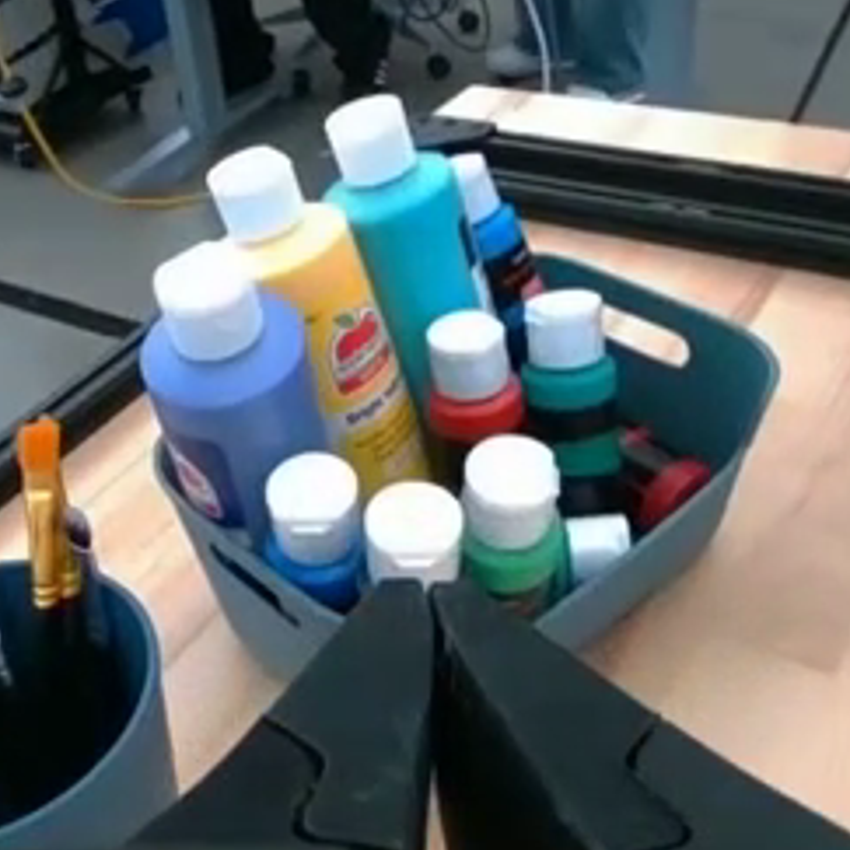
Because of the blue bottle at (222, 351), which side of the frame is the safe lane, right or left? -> Right
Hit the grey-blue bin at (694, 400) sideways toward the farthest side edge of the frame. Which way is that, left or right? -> Left
